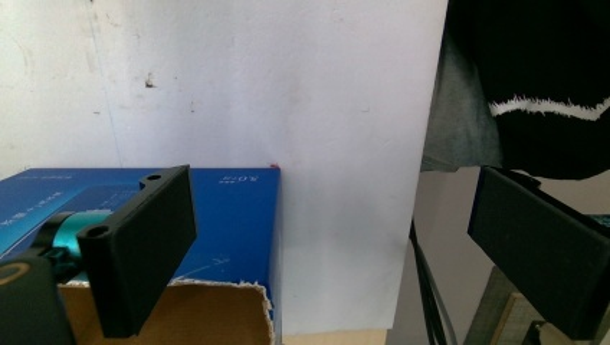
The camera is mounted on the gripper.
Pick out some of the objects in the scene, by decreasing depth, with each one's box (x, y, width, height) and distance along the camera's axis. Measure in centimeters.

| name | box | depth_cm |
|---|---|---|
| grey cloth | [420, 34, 82, 137] | 39.8 |
| black cloth with white stripe | [447, 0, 163, 180] | 32.0 |
| white board | [0, 0, 446, 334] | 28.8 |
| blue cardboard box | [0, 168, 281, 176] | 16.4 |

